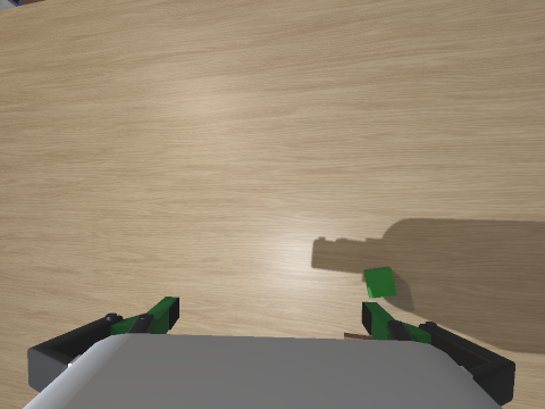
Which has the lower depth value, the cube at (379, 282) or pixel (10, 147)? cube at (379, 282)
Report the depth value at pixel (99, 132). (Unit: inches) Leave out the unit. 21.0
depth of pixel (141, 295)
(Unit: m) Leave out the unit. 0.474
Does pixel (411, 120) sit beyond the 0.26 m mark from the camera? yes
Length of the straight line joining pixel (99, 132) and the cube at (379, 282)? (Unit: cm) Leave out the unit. 51.4
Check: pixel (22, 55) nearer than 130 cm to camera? yes
